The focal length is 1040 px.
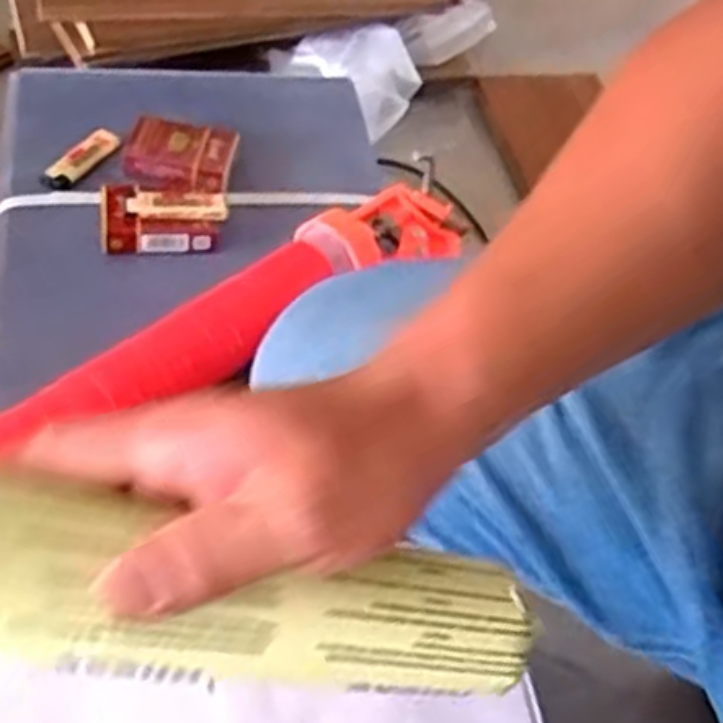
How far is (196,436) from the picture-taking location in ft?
1.04

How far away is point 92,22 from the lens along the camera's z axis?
1.07 m

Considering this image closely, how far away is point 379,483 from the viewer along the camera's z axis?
32.0 cm

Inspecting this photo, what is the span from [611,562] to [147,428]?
11.51 inches

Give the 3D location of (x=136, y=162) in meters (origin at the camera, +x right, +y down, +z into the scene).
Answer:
(-0.186, -0.163, 0.831)

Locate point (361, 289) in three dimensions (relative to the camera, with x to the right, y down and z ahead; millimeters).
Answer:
(-2, -43, 614)

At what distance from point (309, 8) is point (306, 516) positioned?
991 millimetres

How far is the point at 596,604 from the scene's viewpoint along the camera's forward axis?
54.4 centimetres

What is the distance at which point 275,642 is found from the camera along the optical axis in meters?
0.33

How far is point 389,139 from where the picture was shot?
1219 mm

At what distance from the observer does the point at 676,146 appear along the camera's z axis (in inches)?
15.35

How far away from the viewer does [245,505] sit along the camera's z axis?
309mm

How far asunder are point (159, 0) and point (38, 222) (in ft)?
1.34

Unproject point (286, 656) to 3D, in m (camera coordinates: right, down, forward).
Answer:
(-0.025, 0.093, 0.330)

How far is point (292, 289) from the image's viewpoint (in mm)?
705
